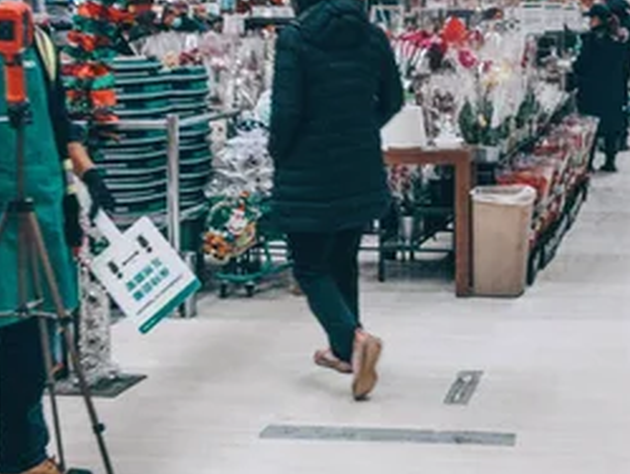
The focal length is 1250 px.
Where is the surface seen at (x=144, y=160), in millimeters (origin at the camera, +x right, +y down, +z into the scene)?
(-785, -360, 5904)

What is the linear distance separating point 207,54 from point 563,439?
367cm

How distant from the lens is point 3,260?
338cm

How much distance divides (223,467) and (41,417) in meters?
0.59

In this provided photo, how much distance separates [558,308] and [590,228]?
7.81 ft

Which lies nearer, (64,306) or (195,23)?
(64,306)

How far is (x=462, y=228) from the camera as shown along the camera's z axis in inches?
243

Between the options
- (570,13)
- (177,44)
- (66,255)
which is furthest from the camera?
(570,13)

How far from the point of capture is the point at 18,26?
117 inches

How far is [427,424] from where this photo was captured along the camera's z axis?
4313mm

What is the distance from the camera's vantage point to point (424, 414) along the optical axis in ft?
14.5

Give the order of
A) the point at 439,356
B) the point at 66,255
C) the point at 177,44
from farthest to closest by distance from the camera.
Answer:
the point at 177,44 → the point at 439,356 → the point at 66,255

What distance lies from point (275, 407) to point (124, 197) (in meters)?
1.70

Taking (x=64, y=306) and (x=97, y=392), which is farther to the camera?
(x=97, y=392)

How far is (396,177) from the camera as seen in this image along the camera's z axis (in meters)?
6.50

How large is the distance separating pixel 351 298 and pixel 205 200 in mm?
1656

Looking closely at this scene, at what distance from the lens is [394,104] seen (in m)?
4.79

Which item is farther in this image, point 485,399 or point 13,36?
point 485,399

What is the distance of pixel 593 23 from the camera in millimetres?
10222

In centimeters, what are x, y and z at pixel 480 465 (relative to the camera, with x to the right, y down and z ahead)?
(52, 71, 391)

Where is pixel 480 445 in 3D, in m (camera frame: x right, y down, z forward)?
(0.54, 0.68, 4.09)

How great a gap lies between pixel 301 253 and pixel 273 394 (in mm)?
535

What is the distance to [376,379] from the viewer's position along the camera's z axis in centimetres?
471
